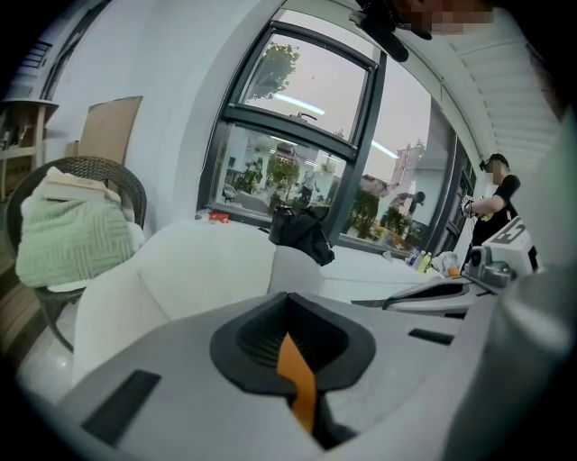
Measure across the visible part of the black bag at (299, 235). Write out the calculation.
Actual size ≈ 28.0 cm
Opposite edges: (269, 234), (325, 236)
Size in pixels = √((325 − 269)² + (236 − 234)²) = 56 px
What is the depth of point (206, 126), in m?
0.546
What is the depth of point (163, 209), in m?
0.489
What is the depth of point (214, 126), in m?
0.606
